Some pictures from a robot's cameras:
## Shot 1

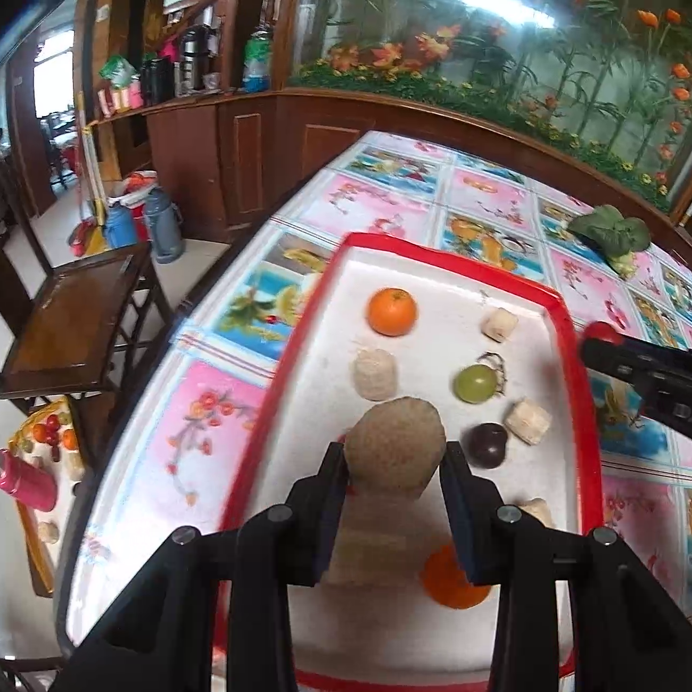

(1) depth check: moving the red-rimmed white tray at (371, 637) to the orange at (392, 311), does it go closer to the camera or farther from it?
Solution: Farther.
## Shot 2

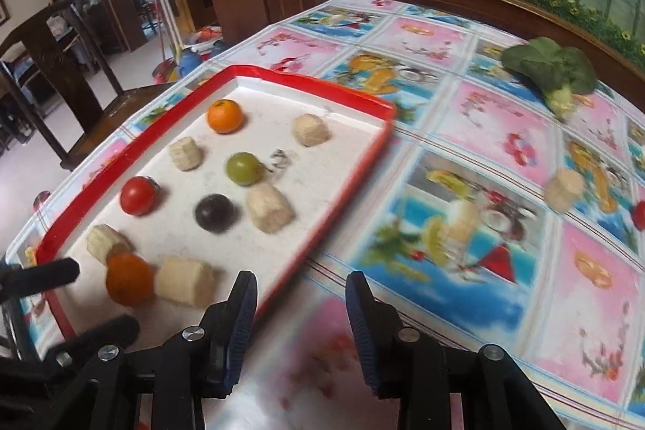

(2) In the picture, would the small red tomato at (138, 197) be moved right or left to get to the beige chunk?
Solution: Right.
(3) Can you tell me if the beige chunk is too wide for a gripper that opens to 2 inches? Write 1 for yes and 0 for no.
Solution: 0
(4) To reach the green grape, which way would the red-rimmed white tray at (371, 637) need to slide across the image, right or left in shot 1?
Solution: Right.
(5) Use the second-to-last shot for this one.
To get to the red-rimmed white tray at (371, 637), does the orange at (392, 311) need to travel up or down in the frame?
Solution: Down.
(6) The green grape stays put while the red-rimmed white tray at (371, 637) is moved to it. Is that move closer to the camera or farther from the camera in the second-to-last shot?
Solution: Farther.
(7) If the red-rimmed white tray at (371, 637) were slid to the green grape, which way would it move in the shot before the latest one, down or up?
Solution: Up.
